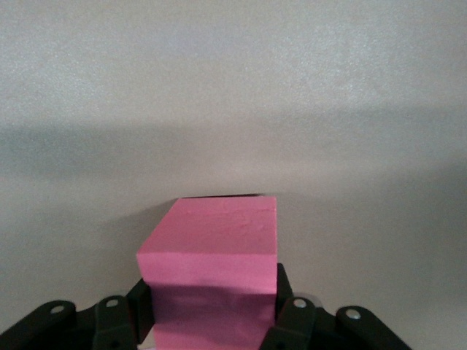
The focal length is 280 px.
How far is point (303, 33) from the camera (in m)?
0.154
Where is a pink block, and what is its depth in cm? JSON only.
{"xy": [208, 259], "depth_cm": 11.3}
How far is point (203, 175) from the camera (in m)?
0.171
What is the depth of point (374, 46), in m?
0.157
